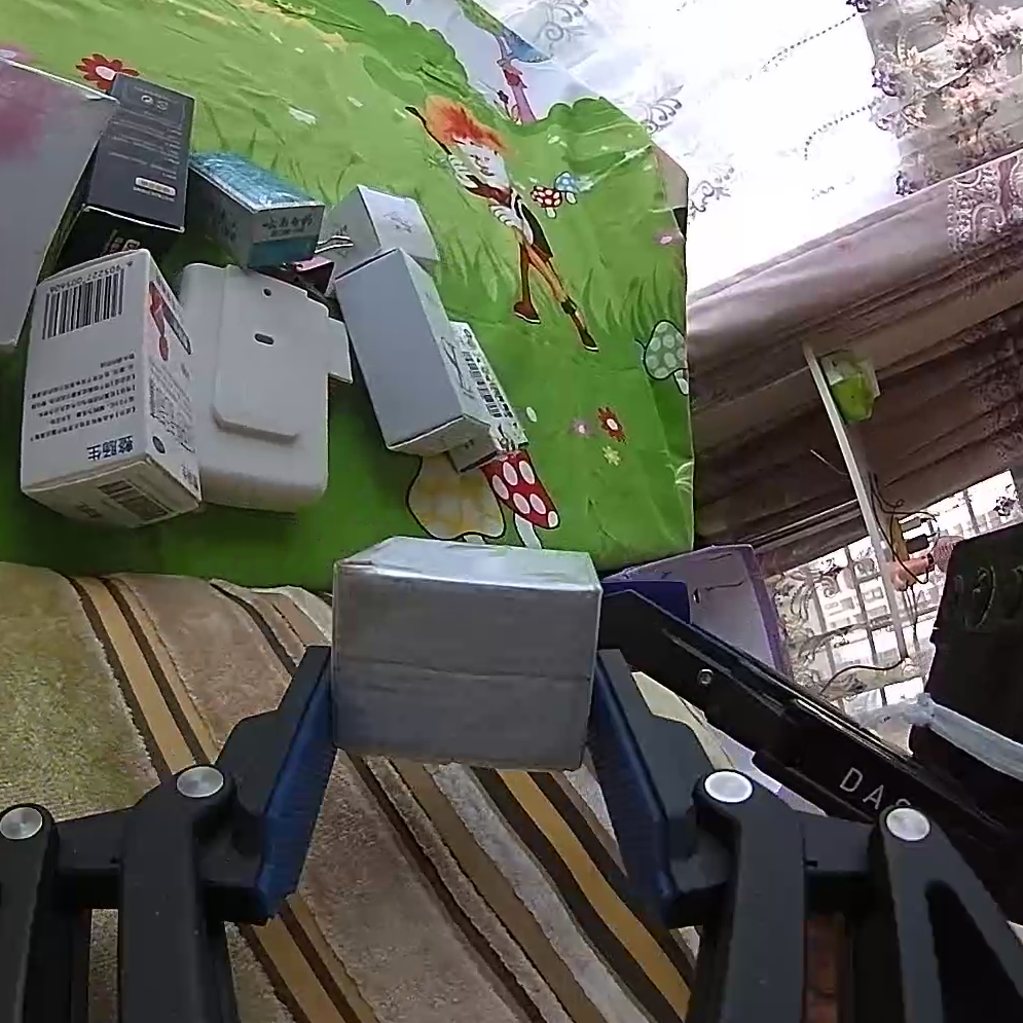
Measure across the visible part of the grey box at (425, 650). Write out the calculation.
Physical span: about 4.4 cm
Endpoints: (332, 642), (593, 665)
Span in the image = sqrt((593 - 332)^2 + (665 - 642)^2) = 262 px
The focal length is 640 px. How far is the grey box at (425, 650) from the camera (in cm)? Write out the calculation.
Depth = focal length * physical span / span in the image = 640 * 4.4 / 262 = 10.7 cm
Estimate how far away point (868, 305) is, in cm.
101.8
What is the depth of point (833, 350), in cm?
116.6
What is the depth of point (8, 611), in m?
0.112
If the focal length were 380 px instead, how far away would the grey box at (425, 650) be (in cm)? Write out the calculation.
Depth = focal length * physical span / span in the image = 380 * 4.4 / 262 = 6.4 cm
